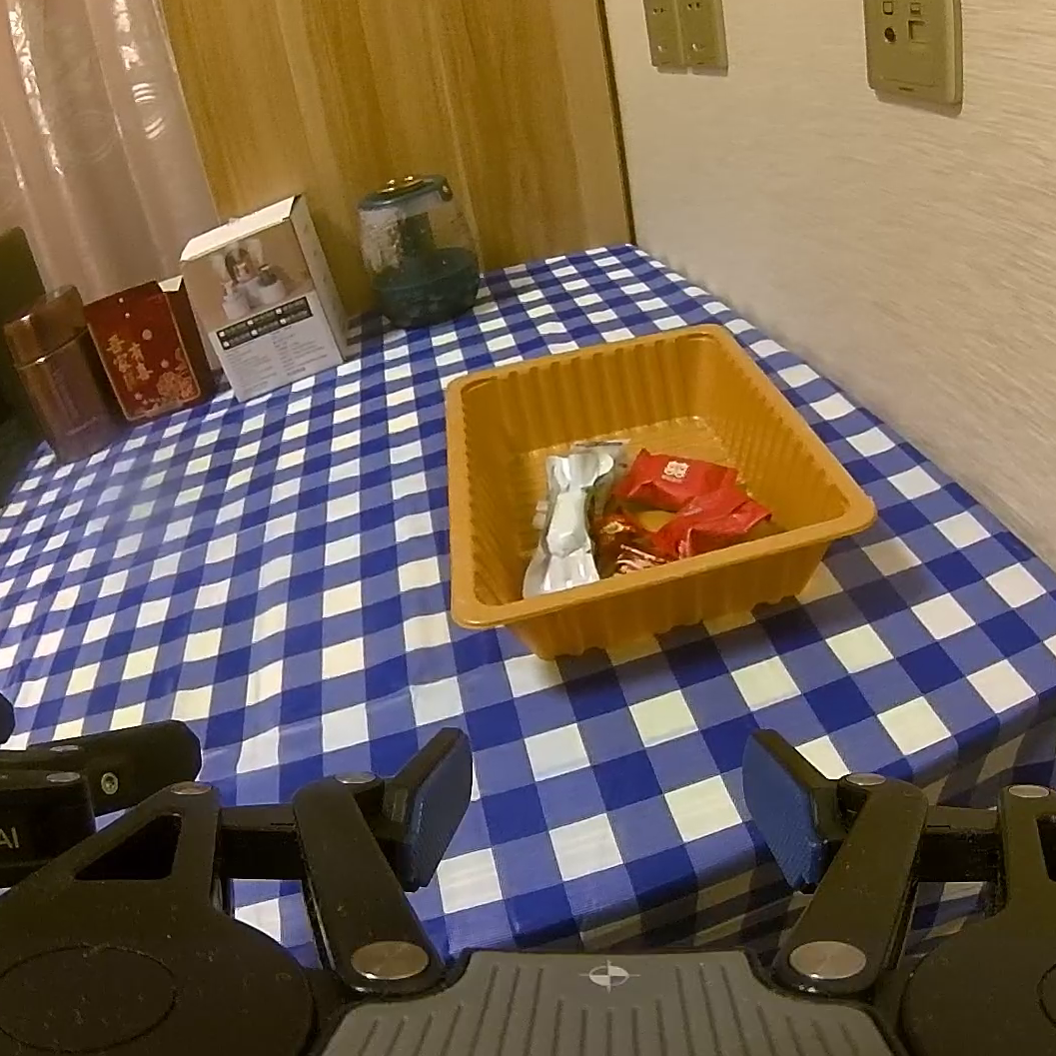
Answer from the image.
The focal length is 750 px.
Planning a pinch grasp on the orange tray: how wide is it, in cm? Use a full sentence.
=> The true width of the orange tray is 21.1cm.
I need the actual distance from the white box near (257, 278) to the orange tray near (678, 391), not the on-screen one. [cm] Use a full sentence.
=> The real-world distance between the white box near (257, 278) and the orange tray near (678, 391) is approximately 46.6cm.
Compare the depth of the orange tray and the white box. Which is farther? Use a full sentence.
=> Of the orange tray and the white box, the more remote from the camera is the white box.
